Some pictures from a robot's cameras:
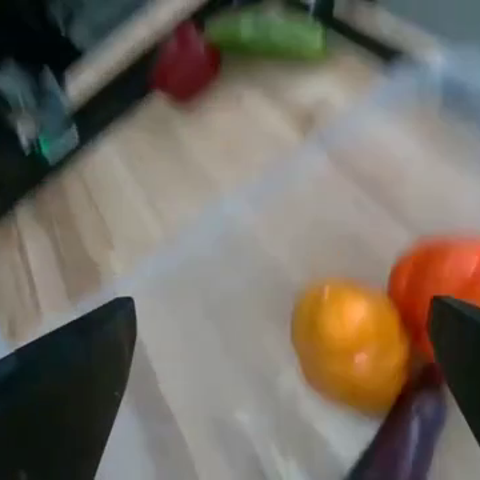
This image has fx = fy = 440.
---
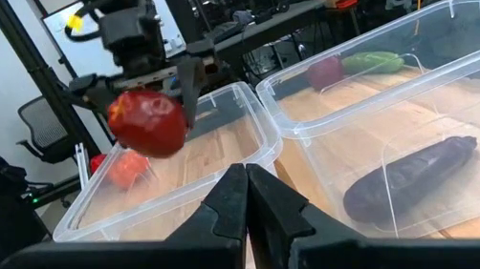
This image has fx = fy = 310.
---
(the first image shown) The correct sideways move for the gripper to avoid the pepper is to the left.
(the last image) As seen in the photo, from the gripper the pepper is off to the left.
